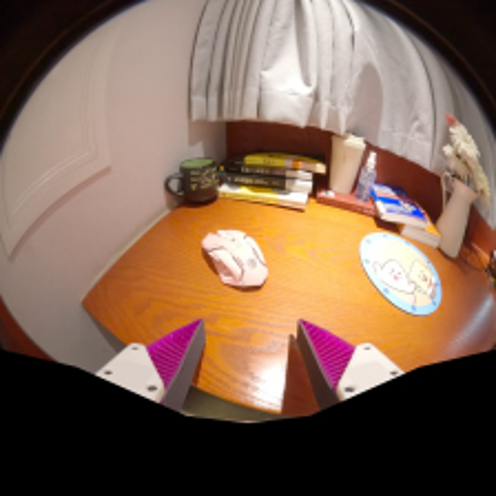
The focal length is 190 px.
Input: What's the as-the-crow-flies distance from the blue book seen at (x=393, y=204) to the pale cylindrical container seen at (x=346, y=151)?
[A] 25.3 cm [B] 12.2 cm [C] 17.6 cm
Output: [C]
Input: What's the as-the-crow-flies distance from the mouse seen at (x=238, y=260) to the small bottle seen at (x=368, y=176)?
[A] 37.6 cm [B] 19.9 cm [C] 71.0 cm
Output: [A]
Input: How wide is the mouse from the gripper's point of view?
[A] 6.1 cm [B] 54.5 cm [C] 12.6 cm [D] 26.2 cm
Output: [A]
Input: What's the distance to the mouse from the camera position?
[A] 83.5 cm [B] 25.1 cm [C] 152.4 cm [D] 45.8 cm
Output: [B]
